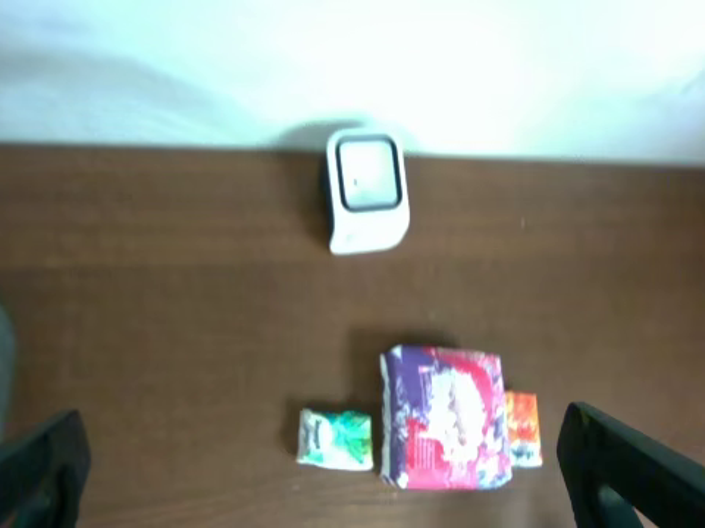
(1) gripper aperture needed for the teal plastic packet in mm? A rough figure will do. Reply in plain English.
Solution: About 50 mm across.
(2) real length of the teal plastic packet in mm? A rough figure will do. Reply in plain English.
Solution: 72 mm or so.
